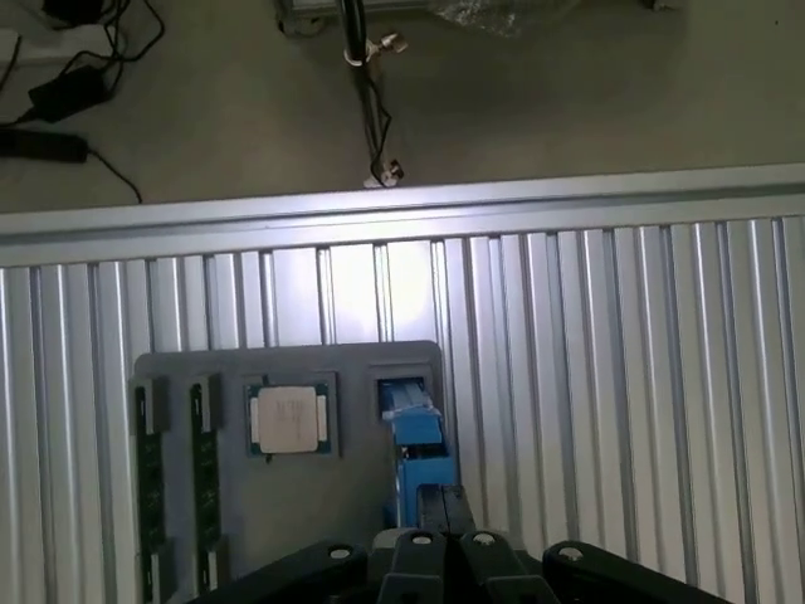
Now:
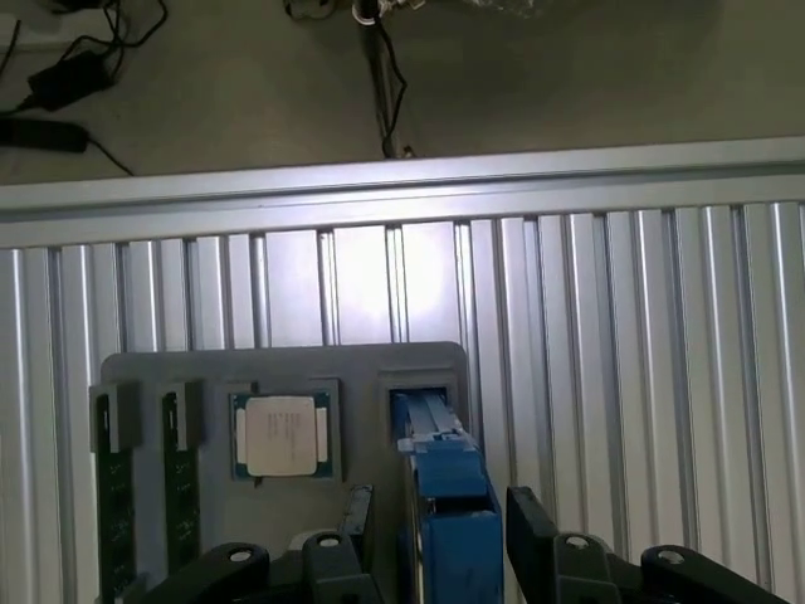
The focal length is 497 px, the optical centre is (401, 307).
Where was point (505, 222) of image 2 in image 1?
[473, 240]
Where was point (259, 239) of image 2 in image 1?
[267, 255]
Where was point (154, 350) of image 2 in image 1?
[178, 350]
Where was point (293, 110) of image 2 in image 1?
[286, 121]
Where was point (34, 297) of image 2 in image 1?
[75, 305]
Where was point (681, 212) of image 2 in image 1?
[619, 231]
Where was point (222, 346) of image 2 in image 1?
[236, 346]
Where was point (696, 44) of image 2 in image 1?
[666, 60]
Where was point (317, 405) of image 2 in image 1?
[318, 394]
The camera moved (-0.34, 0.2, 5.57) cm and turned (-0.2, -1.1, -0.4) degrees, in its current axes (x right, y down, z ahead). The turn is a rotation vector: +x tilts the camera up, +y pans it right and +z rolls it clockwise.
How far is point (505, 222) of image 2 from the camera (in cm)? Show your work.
In image 1: (473, 240)
Lens distortion: small
With the camera's turn undone = (473, 240) rotated by (0.2, 1.1, 0.4) degrees = (483, 239)
Disparity in x = 483 - 505 = -22 px
Pixels from centre = 483 - 401 = 82 px
Depth = (focal length * move right - pixels from centre * move ahead) / disparity = (497 * (-0.34) - 82 * 5.57) / (-22) = (-168.98 - 456.74) / (-22) = -625.72 / (-22) = 28.4 cm
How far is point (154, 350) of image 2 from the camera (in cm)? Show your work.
In image 1: (178, 350)
Lens distortion: small
With the camera's turn undone = (178, 350) rotated by (0.2, 1.1, 0.4) degrees = (189, 346)
Disparity in x = 189 - 154 = 35 px
Pixels from centre = 189 - 401 = -212 px
Depth = (focal length * move right - pixels from centre * move ahead) / disparity = (497 * (-0.34) - (-212) * 5.57) / 35 = (-168.98 - (-1180.84)) / 35 = 1011.86 / 35 = 28.9 cm
